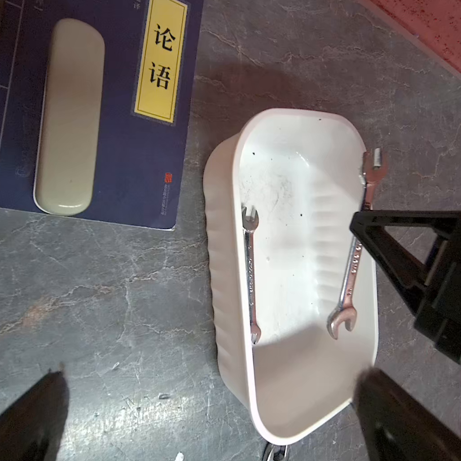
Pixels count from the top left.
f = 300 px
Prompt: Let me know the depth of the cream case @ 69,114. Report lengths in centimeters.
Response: 16.9 cm

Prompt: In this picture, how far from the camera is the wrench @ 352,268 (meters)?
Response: 0.269 m

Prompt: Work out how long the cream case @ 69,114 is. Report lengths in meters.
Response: 0.106 m

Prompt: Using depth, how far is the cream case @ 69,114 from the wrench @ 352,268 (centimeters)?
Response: 24.7 cm

